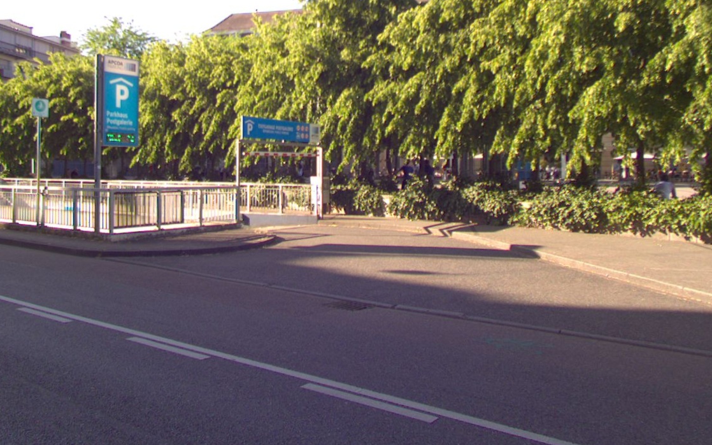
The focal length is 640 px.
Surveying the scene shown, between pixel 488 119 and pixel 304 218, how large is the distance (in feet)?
20.4

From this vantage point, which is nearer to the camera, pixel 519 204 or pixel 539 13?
pixel 539 13

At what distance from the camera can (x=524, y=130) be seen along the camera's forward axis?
15.2 m

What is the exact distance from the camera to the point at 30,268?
10.0m

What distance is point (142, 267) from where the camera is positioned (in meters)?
10.8

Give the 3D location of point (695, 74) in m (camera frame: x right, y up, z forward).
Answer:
(6.33, 2.77, 12.87)

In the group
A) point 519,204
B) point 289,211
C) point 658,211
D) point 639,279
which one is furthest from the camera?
point 289,211

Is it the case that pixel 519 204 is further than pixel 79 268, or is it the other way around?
pixel 519 204

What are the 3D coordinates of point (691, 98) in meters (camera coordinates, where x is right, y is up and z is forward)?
(6.63, 2.44, 13.68)

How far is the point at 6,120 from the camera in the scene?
32.0 metres

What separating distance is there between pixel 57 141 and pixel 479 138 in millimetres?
24221

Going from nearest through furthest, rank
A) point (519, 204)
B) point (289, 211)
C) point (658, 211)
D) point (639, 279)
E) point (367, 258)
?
point (639, 279), point (367, 258), point (658, 211), point (519, 204), point (289, 211)

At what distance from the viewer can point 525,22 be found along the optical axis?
15159mm

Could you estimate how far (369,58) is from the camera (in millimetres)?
18387

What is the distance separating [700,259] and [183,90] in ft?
69.5

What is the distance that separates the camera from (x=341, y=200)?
69.8 feet

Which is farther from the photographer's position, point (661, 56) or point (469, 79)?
point (469, 79)

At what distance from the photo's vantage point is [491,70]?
16382 millimetres

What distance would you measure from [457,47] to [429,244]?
5551 mm

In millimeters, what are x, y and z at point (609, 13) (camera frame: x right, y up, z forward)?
(5121, 4182, 13571)

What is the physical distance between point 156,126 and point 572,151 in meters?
19.1

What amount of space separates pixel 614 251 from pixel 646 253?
483 mm

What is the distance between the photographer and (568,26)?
44.0ft
